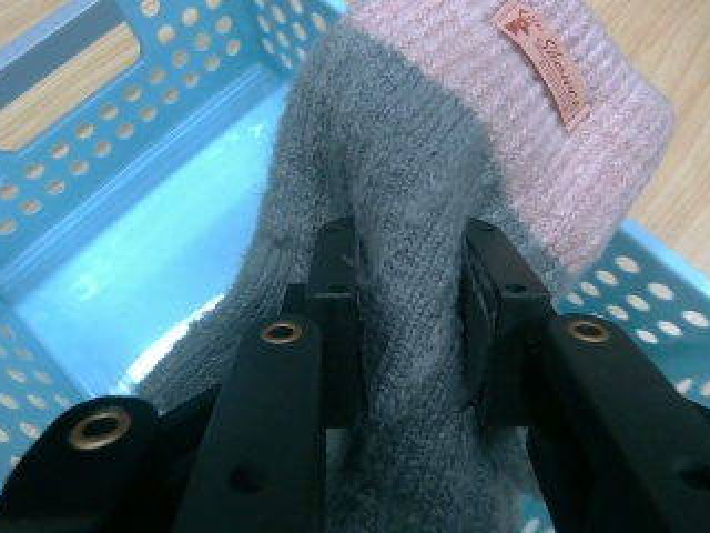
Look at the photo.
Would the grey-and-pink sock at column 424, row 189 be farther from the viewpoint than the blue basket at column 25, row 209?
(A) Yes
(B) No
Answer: B
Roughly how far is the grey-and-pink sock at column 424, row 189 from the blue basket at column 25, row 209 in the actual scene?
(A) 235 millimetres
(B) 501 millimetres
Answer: A
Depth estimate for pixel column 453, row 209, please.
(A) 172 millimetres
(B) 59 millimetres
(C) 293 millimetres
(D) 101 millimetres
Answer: D
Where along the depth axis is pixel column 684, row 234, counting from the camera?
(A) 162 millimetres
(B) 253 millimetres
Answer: B
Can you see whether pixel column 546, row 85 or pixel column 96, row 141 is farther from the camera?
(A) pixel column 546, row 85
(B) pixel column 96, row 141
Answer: B
